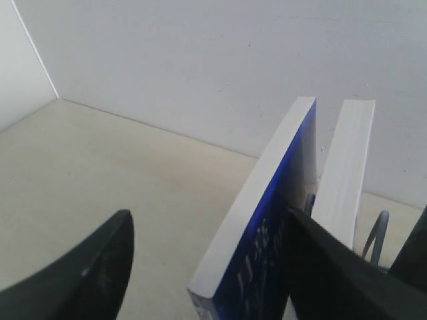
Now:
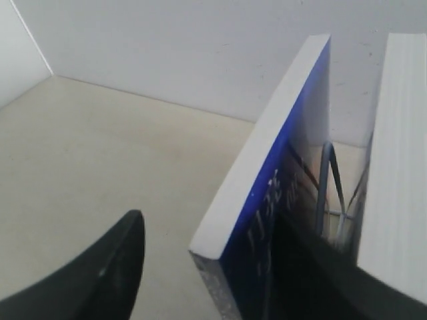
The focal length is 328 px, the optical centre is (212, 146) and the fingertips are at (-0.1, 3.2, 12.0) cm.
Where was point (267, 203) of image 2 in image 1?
[256, 248]
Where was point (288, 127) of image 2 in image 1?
[276, 179]
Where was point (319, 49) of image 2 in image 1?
[306, 109]
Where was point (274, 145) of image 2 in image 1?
[263, 196]
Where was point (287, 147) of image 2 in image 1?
[275, 197]
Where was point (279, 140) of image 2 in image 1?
[268, 191]
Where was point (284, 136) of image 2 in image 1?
[272, 188]
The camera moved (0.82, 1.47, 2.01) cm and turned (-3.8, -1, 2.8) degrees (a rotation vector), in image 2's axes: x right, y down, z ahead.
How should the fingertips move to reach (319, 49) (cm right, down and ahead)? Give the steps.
Same point in image 1: (306, 109)
Lens distortion: small
With the camera's turn undone = (306, 109) rotated by (3.8, 1, -2.8) degrees = (311, 82)
Parallax in y = 82 - 49 = 33 px
Pixels from centre = 82 - 146 = -64 px
Depth = (focal length * move down - pixels from centre * move ahead) / parallax = (328 * 1.47 - (-64) * 2.01) / 33 = (482.16 - (-128.64)) / 33 = 610.8 / 33 = 18.5 cm
Right of the camera = (x - centre x) * depth / focal length = (319 - 212) * 18.5 / 328 = 6.0 cm
Down from the camera = (y - centre y) * depth / focal length = (49 - 146) * 18.5 / 328 = -5.5 cm
From the fingertips = (right, down, depth) - fingertips = (6.0, -5.5, 18.5) - (-0.1, 3.2, 12.0) = (6.1, -8.7, 6.5) cm
Is that point where the fingertips would close? no
